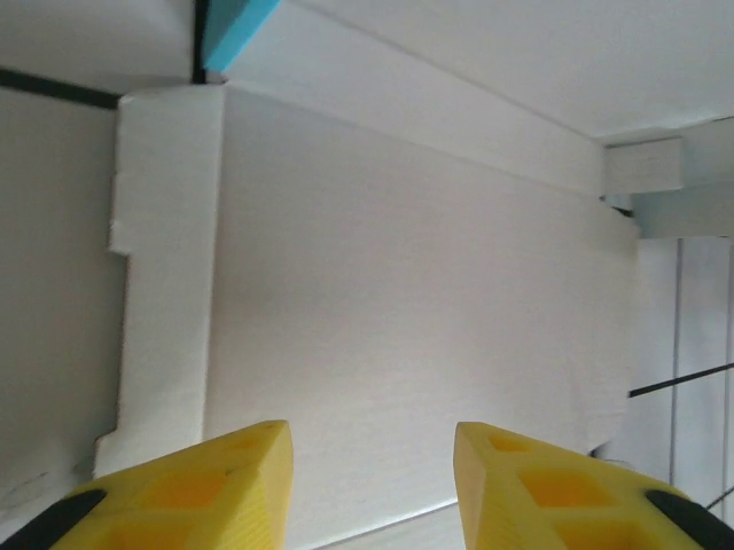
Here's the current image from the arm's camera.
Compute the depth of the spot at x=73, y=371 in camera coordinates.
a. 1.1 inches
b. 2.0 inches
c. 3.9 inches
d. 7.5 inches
c. 3.9 inches
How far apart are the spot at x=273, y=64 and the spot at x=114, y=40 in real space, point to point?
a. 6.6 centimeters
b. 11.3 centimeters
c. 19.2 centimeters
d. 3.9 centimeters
d. 3.9 centimeters
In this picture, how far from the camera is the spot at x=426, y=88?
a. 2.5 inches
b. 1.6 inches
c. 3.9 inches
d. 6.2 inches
d. 6.2 inches
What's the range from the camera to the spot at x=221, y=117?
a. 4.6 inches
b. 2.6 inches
a. 4.6 inches
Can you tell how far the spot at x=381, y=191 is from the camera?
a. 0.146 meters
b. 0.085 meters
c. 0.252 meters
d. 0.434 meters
a. 0.146 meters
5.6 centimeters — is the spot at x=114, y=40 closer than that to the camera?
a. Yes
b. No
b. No
